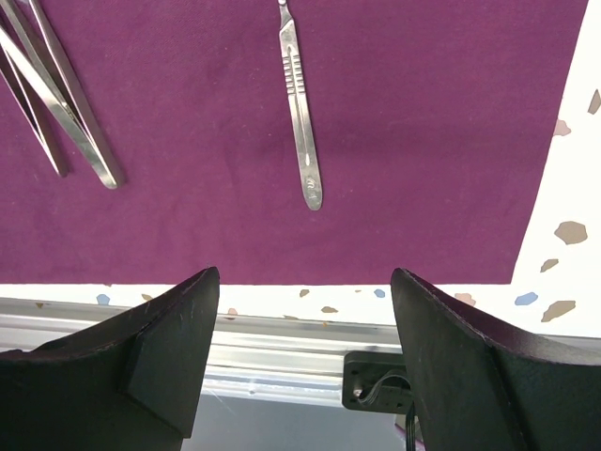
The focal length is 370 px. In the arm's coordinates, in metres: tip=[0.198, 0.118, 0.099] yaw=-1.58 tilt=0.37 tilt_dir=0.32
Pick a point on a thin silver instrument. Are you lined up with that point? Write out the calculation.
Thin silver instrument: at (44, 74)
Spot straight below the gripper: (324, 186)
Offset right in the picture ≈ -0.157 m
Offset up in the picture ≈ 0.063 m
Picture right, in the arm's axes = (cos(yaw), sin(yaw)) = (cos(-1.58), sin(-1.58)) = (-0.009, -1.000)
Picture up, in the arm's axes = (-sin(yaw), cos(yaw)) = (1.000, -0.009)
Move = offset right * picture right + offset up * picture up = -0.157 * (-0.009, -1.000) + 0.063 * (1.000, -0.009) = (0.064, 0.156) m
New position = tip + move = (0.198, 0.118) + (0.064, 0.156) = (0.262, 0.274) m
Length of the move = sqrt(0.064^2 + 0.156^2) = 0.169 m
Lined up (within 0.02 m)? 0.169 >= 0.02, so no
